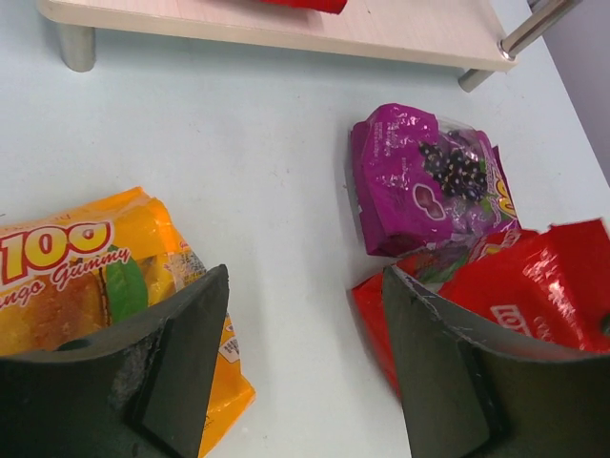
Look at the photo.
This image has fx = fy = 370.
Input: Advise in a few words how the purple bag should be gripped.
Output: Gently, without squeezing or tearing it
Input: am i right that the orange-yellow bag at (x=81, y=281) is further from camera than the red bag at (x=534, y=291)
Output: No.
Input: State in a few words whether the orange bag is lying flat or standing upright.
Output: Lying flat
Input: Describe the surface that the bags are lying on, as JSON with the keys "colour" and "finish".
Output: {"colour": "white", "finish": "smooth"}
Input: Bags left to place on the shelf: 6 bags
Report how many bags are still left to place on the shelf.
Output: There are 6 bags left to place on the shelf.
